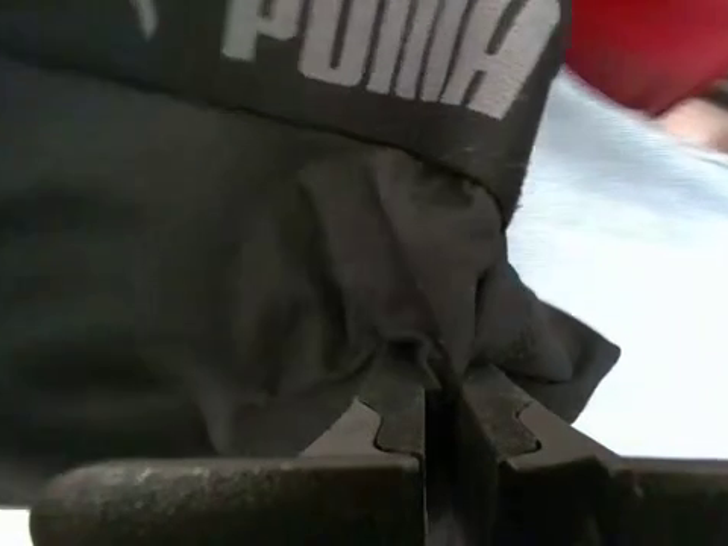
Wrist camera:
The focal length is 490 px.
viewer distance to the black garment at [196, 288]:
0.142 metres
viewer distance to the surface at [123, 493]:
0.036 metres
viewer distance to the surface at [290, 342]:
0.133 metres
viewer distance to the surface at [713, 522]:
0.034 metres
